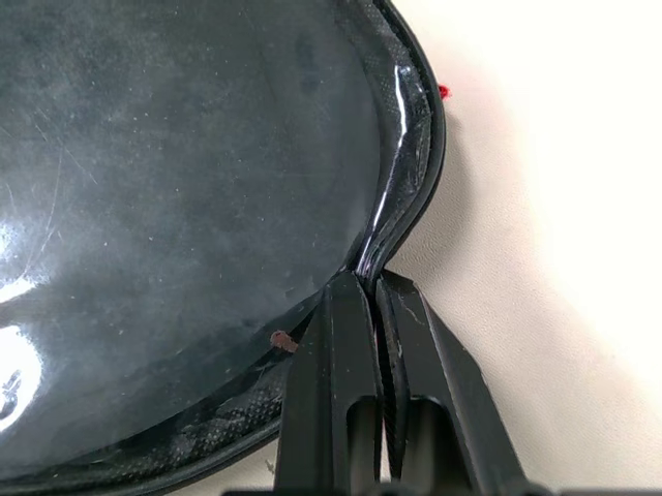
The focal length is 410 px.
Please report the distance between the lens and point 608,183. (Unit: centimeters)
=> 12.8
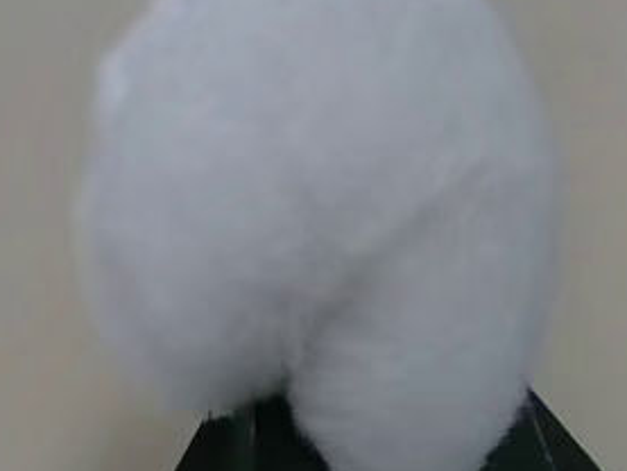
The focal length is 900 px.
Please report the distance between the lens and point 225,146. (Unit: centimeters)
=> 6.2
